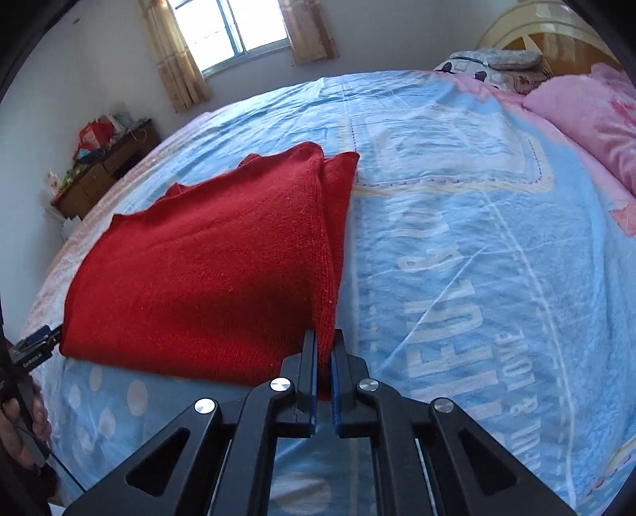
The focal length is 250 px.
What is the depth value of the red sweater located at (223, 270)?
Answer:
15.2 cm.
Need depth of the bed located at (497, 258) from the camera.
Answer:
13.1 cm.
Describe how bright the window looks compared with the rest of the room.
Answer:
The window is much brighter than the rest of the room and looks washed out.
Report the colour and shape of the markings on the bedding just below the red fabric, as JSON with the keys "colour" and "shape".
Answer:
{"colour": "white", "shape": "round dots"}
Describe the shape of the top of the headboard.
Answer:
The top of the headboard is curved into a rounded arch.
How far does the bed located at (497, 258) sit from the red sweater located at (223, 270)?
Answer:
18.3 cm.
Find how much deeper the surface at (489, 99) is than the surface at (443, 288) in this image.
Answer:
22.3 cm.
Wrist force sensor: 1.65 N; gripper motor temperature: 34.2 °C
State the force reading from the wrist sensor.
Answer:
The wrist force sensor reads 1.65 N.
